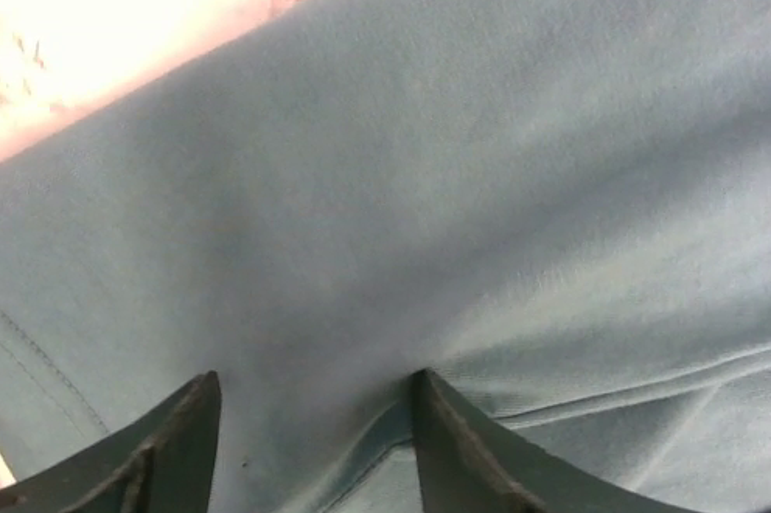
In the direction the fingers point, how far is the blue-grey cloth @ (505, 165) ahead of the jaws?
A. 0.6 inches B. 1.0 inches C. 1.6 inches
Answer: B
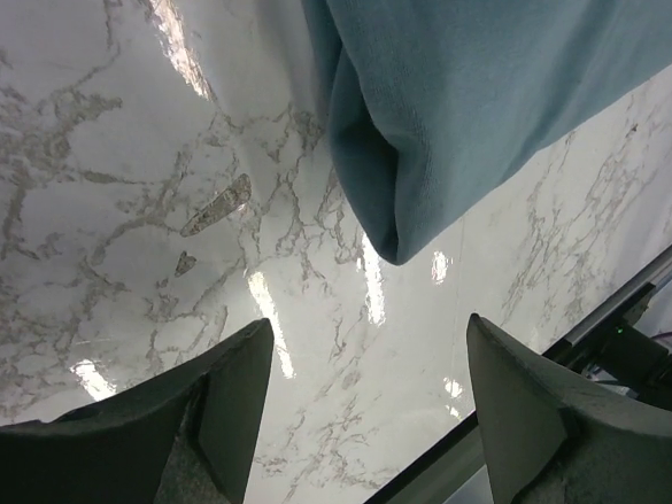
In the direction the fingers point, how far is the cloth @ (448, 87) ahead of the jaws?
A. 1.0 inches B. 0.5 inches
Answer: A
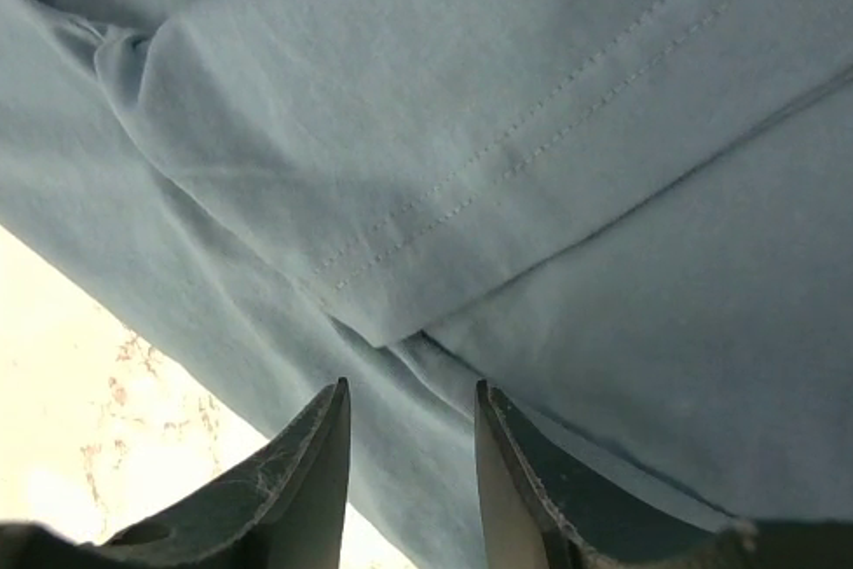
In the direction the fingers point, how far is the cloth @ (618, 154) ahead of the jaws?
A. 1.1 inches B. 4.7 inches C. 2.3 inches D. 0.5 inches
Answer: A
